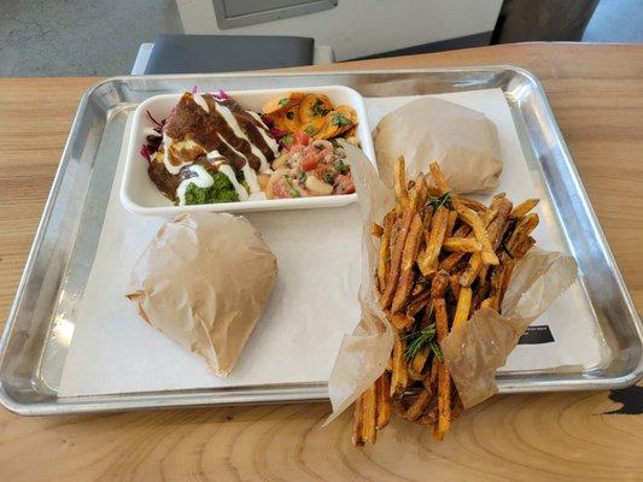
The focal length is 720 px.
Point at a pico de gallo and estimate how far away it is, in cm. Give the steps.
Pixel: (309, 170)
Edges: (270, 175), (349, 166)
Size in pixels = sqrt((349 - 270)^2 + (175 - 166)^2) = 80 px
Actual size: about 6.8 cm
Distance = focal length * actual size / size in pixels = 720 * 6.8 / 80 = 61.2 cm
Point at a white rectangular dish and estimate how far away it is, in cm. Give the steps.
Pixel: (250, 100)
Edges: (124, 172), (368, 131)
Size in pixels = sqrt((368 - 124)^2 + (172 - 131)^2) = 247 px
Actual size: about 21.4 cm
Distance = focal length * actual size / size in pixels = 720 * 21.4 / 247 = 62.4 cm
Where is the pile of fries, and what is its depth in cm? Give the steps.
Pixel: (437, 293)
Edges: (372, 442), (463, 197)
Size in pixels = sqrt((463 - 372)^2 + (442 - 197)^2) = 261 px
Actual size: about 17.7 cm
Distance = focal length * actual size / size in pixels = 720 * 17.7 / 261 = 48.8 cm
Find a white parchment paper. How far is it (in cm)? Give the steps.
Pixel: (296, 292)
Edges: (74, 335), (561, 244)
Size in pixels = sqrt((561 - 74)^2 + (335 - 244)^2) = 495 px
Actual size: about 37.8 cm
Distance = focal length * actual size / size in pixels = 720 * 37.8 / 495 = 55.0 cm
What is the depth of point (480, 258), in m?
0.474
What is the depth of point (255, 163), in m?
0.643
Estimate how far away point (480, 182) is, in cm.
60.8
